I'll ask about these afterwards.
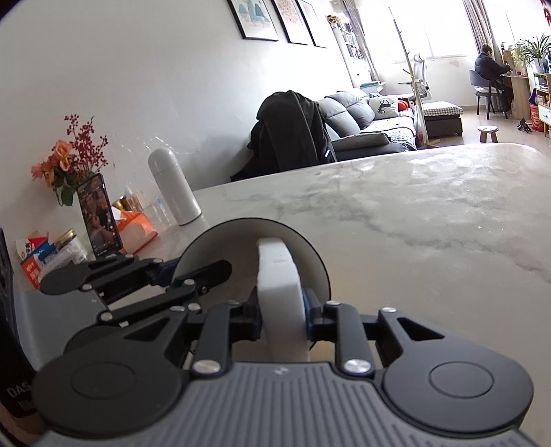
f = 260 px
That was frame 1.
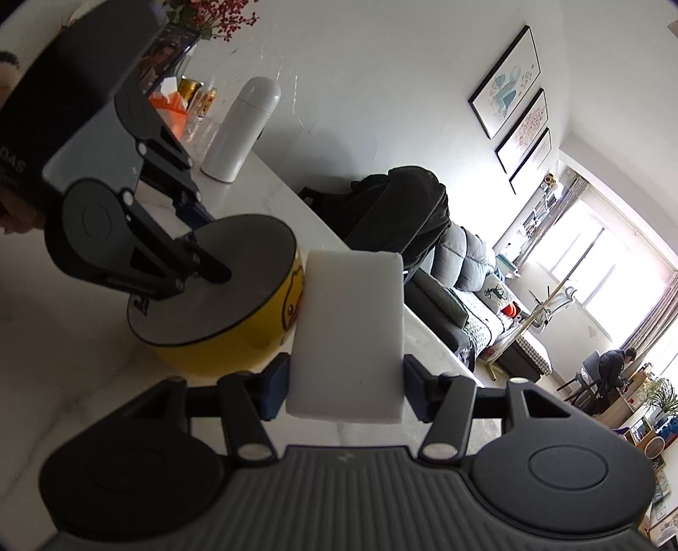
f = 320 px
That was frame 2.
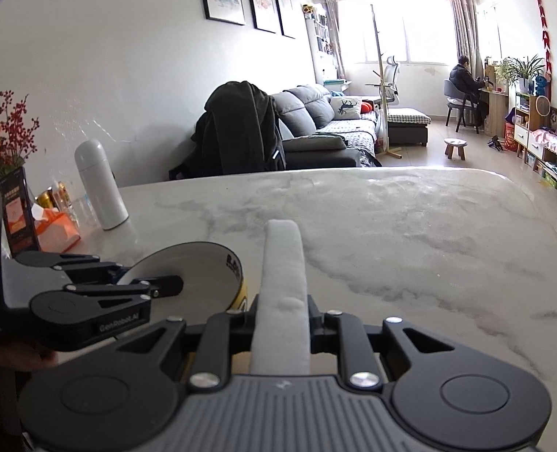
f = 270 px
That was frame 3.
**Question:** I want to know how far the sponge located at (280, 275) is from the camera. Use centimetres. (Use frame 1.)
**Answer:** It's about 10.5 cm away.

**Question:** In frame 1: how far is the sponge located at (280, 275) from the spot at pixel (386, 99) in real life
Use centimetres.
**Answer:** About 346.8 cm.

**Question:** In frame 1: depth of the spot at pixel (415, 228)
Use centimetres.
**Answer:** 27.2 cm.

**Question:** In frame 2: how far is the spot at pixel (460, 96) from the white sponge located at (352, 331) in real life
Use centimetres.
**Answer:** Best guess: 168.6 cm.

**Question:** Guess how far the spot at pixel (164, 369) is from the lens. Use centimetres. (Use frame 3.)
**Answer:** About 6.1 cm from the camera.

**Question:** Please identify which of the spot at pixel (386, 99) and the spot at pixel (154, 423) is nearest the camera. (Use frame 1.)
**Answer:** The spot at pixel (154, 423) sits closer.

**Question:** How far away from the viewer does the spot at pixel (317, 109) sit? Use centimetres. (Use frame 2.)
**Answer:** Roughly 100.3 cm.

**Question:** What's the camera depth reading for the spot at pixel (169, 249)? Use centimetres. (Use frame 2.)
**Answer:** 15.1 cm.

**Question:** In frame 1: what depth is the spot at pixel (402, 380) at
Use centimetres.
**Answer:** I'd say 4.8 cm.

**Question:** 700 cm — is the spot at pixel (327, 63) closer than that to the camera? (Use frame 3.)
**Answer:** yes

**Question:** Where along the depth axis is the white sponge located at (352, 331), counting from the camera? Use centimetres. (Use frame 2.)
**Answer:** Looks like 14.3 cm.

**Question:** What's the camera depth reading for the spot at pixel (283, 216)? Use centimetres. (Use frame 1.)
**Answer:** That's 42.3 cm.

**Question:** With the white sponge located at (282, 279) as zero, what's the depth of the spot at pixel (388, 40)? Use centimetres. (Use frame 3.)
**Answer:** It's 348.7 cm deeper.

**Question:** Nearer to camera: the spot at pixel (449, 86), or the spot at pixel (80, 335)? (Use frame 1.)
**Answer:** The spot at pixel (80, 335) is in front.

